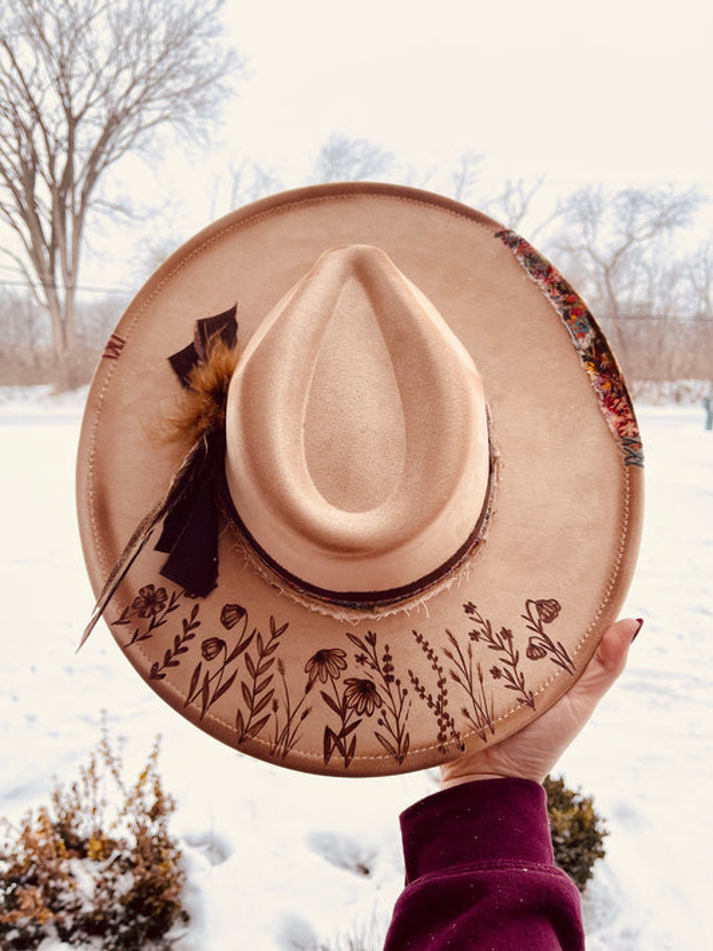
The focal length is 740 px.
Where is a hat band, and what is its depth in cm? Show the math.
Location: (367, 595)
Edges: (262, 566), (482, 539)
Span in pixels = sqrt((482 - 262)^2 + (566 - 539)^2) = 222 px
Actual span ≈ 14.1 cm
Depth = focal length * actual span / span in pixels = 740 * 14.1 / 222 = 47.0 cm
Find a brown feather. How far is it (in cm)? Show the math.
Location: (204, 397)
Edges: (181, 443), (229, 347)
Span in pixels = sqrt((229 - 181)^2 + (443 - 347)^2) = 107 px
Actual span ≈ 7.3 cm
Depth = focal length * actual span / span in pixels = 740 * 7.3 / 107 = 50.5 cm
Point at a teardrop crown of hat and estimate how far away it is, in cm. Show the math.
Location: (357, 435)
Edges: (347, 248), (368, 603)
Span in pixels = sqrt((368 - 347)^2 + (603 - 248)^2) = 356 px
Actual span ≈ 21.7 cm
Depth = focal length * actual span / span in pixels = 740 * 21.7 / 356 = 45.1 cm
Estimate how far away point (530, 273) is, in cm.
55.6
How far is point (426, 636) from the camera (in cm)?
48.8
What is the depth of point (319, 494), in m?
0.438
